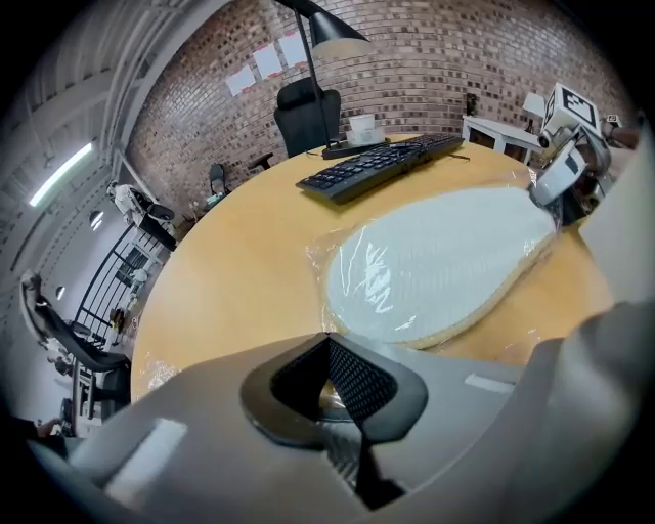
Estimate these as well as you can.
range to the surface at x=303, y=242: 194 mm
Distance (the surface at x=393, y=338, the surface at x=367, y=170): 229 mm
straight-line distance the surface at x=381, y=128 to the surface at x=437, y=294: 491 mm
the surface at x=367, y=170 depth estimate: 216 mm
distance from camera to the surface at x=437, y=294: 89 mm
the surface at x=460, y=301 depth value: 81 mm
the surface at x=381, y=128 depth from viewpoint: 354 mm
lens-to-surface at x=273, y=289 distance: 160 mm
